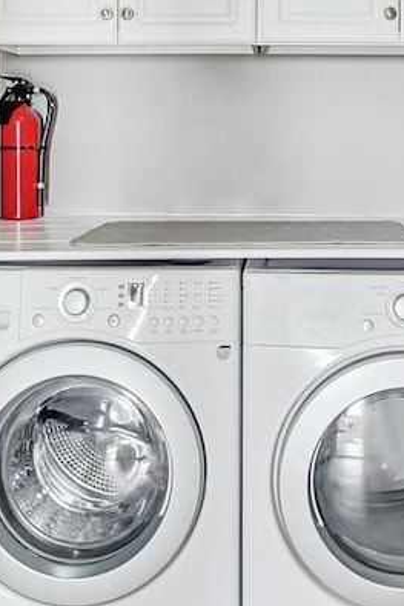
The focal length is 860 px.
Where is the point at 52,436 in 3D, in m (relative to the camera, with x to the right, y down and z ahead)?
(-0.31, 0.27, 1.85)

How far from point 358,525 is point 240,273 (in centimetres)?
56

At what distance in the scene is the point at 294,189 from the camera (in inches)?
94.8

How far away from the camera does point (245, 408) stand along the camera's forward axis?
68.4 inches

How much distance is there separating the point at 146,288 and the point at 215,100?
2.86ft

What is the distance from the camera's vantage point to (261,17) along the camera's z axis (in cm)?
203

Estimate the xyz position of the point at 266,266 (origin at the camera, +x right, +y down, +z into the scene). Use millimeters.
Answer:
(136, -78, 1783)

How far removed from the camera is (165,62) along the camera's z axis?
7.80ft

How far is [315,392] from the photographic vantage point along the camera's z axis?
1.71 metres

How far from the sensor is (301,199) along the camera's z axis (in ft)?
7.91

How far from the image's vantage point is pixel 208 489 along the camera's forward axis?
1754 mm

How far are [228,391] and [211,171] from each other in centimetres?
87

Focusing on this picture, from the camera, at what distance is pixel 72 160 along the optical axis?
96.0 inches

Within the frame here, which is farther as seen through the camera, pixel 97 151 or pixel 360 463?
pixel 97 151

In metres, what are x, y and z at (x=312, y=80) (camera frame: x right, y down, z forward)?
(0.31, -0.63, 2.36)

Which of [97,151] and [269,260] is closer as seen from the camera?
[269,260]

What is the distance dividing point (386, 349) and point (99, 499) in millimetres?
671

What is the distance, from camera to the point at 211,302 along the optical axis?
172cm

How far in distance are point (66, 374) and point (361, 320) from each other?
59cm

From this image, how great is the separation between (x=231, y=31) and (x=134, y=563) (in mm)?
1218

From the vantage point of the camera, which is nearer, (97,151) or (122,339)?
(122,339)
